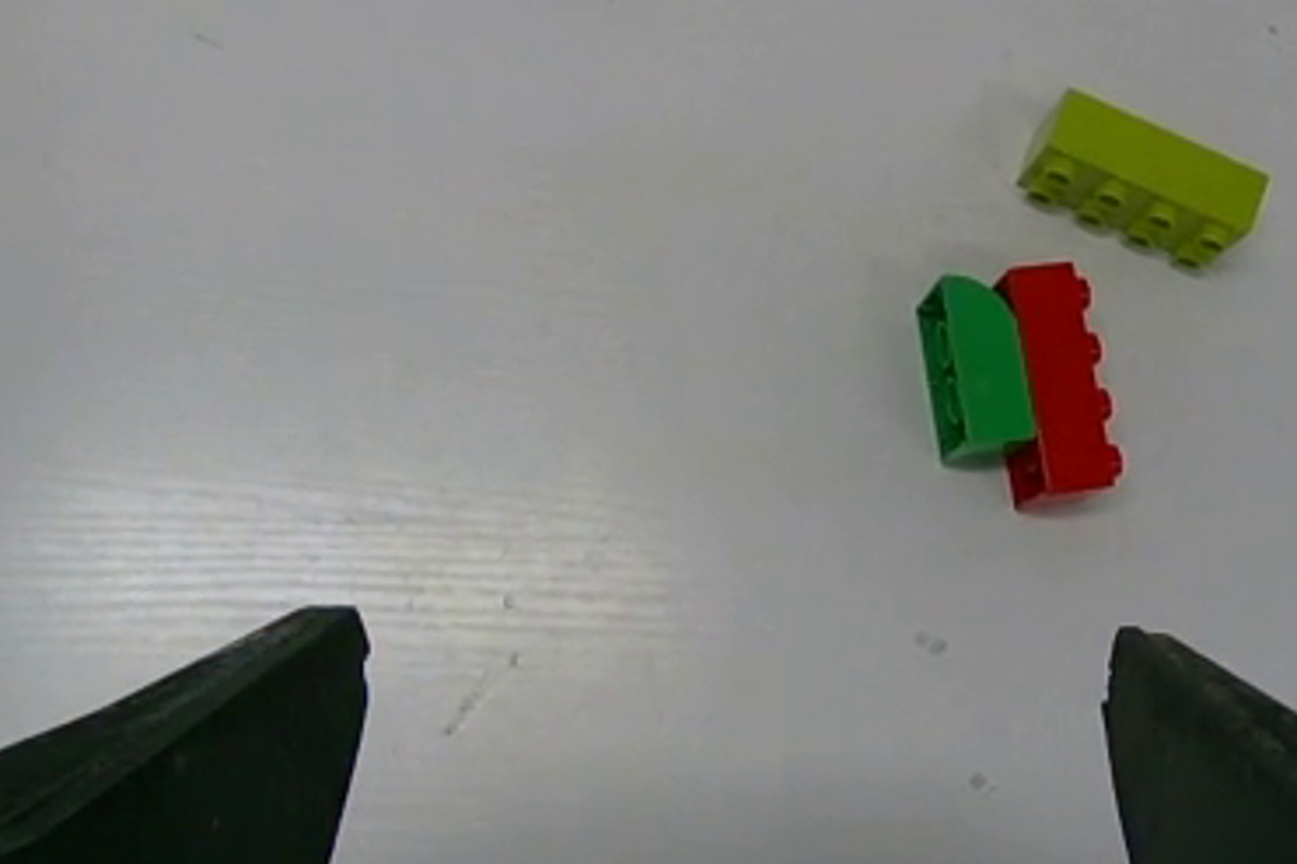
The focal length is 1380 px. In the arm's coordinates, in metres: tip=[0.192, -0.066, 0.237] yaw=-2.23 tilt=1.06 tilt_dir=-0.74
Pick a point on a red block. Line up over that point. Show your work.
Red block: at (1068, 459)
Spot straight below the gripper: (644, 706)
Offset right in the picture ≈ 0.109 m
Offset up in the picture ≈ 0.065 m
Picture right, in the arm's axes = (cos(yaw), sin(yaw)) = (cos(-2.23), sin(-2.23)) = (-0.612, -0.790)
Picture up, in the arm's axes = (-sin(yaw), cos(yaw)) = (0.790, -0.612)
Move = offset right · picture right + offset up · picture up = 0.109 · (-0.612, -0.790) + 0.065 · (0.790, -0.612) = (-0.015, -0.126) m
Goal = tip + move = (0.192, -0.066) + (-0.015, -0.126) = (0.177, -0.192) m
Length of the move = √((-0.015)² + (-0.126)²) = 0.127 m
Lined up before moving (within 0.02 m)? 0.127 ≥ 0.02, so no
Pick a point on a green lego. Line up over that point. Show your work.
Green lego: at (1106, 169)
Spot straight below the gripper: (644, 706)
Offset right in the picture ≈ 0.121 m
Offset up in the picture ≈ 0.147 m
Picture right, in the arm's axes = (cos(yaw), sin(yaw)) = (cos(-2.23), sin(-2.23)) = (-0.612, -0.790)
Picture up, in the arm's axes = (-sin(yaw), cos(yaw)) = (0.790, -0.612)
Move = offset right · picture right + offset up · picture up = 0.121 · (-0.612, -0.790) + 0.147 · (0.790, -0.612) = (0.042, -0.186) m
Goal = tip + move = (0.192, -0.066) + (0.042, -0.186) = (0.234, -0.252) m
Length of the move = √(0.042² + (-0.186)²) = 0.191 m
Lined up before moving (within 0.02 m)? 0.191 ≥ 0.02, so no
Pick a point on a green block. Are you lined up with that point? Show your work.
Green block: at (973, 355)
Spot straight below the gripper: (644, 706)
Offset right in the picture ≈ 0.083 m
Offset up in the picture ≈ 0.092 m
Picture right, in the arm's axes = (cos(yaw), sin(yaw)) = (cos(-2.23), sin(-2.23)) = (-0.612, -0.790)
Picture up, in the arm's axes = (-sin(yaw), cos(yaw)) = (0.790, -0.612)
Move = offset right · picture right + offset up · picture up = 0.083 · (-0.612, -0.790) + 0.092 · (0.790, -0.612) = (0.022, -0.122) m
Goal = tip + move = (0.192, -0.066) + (0.022, -0.122) = (0.214, -0.188) m
Length of the move = √(0.022² + (-0.122)²) = 0.124 m
Lined up (within 0.02 m)? 0.124 ≥ 0.02, so no
